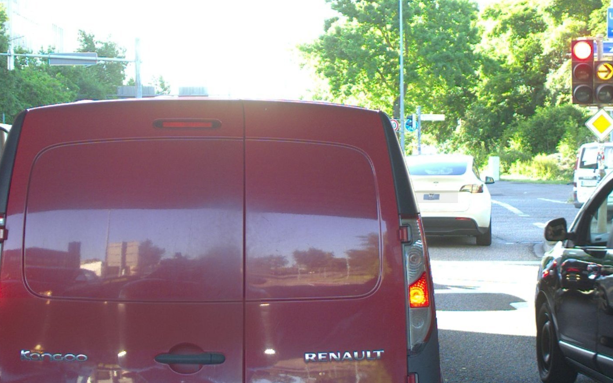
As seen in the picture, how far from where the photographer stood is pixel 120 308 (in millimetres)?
5030

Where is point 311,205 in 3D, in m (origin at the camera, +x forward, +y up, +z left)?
(5.15, -0.05, -0.02)

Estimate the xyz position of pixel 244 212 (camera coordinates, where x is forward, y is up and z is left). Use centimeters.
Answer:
(508, -7, 21)

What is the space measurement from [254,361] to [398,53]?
6863 cm

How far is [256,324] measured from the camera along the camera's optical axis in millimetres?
5063

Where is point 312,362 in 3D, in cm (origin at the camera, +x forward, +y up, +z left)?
(508, -57, -2)

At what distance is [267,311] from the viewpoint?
5.07 metres

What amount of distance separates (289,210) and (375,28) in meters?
68.5

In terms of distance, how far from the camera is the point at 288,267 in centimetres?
509

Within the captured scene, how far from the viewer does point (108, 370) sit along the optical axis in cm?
505

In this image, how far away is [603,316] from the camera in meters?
9.30

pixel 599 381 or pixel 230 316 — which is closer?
pixel 230 316

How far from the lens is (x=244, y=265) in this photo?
5066mm

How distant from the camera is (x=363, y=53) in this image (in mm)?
71969

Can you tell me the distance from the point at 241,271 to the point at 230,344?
247 millimetres

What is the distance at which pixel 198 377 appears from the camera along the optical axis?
505cm

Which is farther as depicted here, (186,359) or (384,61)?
(384,61)

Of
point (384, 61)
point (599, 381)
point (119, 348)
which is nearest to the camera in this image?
point (119, 348)

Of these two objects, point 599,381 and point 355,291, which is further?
point 599,381

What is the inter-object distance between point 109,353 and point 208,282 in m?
0.41

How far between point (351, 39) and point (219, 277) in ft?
229

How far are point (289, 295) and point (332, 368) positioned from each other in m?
0.28

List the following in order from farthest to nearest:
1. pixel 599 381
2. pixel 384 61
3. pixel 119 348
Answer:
pixel 384 61 → pixel 599 381 → pixel 119 348
